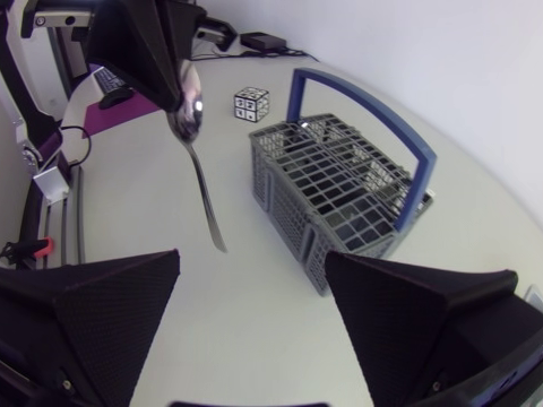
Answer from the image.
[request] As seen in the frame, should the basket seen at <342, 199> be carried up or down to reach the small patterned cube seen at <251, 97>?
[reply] up
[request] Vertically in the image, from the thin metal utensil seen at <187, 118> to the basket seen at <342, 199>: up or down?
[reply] down
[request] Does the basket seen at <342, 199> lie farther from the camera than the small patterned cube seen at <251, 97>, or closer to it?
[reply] closer
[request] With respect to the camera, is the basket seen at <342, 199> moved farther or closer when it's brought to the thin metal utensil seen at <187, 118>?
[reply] closer
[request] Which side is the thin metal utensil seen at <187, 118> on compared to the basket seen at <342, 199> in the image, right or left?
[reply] left
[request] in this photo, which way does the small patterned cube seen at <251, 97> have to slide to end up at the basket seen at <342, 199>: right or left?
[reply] right
